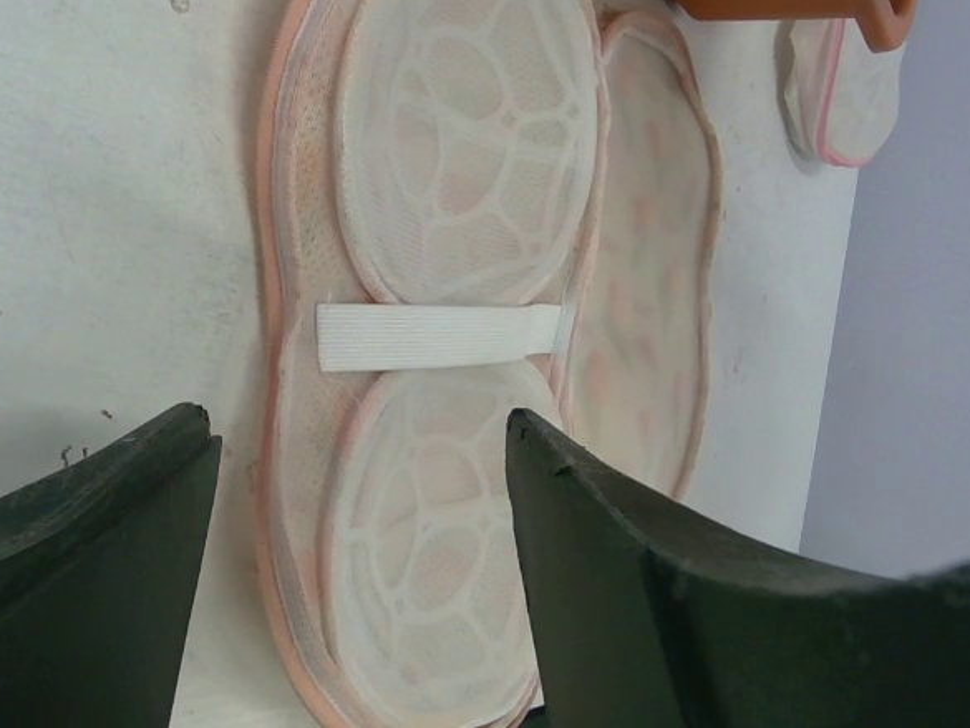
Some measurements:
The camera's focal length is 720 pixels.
how far is the white elastic strap off the gripper centerline, left or right in mm? Write numbers in words. Answer: Twenty-five millimetres right
Where does the bag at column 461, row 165 sit laterally compared with the fingertips in mm? Write numbers in words. Answer: Thirty-six millimetres right
How much reach is still needed along the approach axis to get level with the white elastic strap in mm? Write numbers in words. Answer: Eighty-six millimetres
